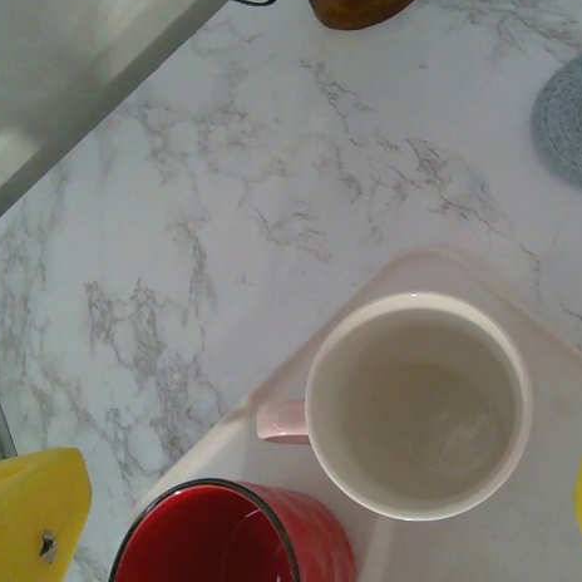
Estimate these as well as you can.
Reading the camera's view from left to right, is the gripper reached before the red cup? no
Would a gripper nudging the tray located at (519, 534) straight to the image's vertical midline push it left or right? left
